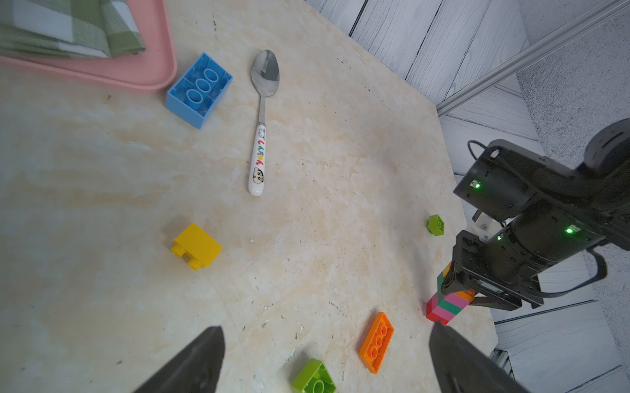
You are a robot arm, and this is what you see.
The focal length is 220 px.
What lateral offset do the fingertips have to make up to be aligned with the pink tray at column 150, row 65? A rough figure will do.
left 16 centimetres
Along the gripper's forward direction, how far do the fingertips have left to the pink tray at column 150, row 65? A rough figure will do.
17 centimetres
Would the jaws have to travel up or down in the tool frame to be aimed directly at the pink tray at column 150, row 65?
up
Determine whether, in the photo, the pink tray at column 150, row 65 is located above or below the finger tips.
above
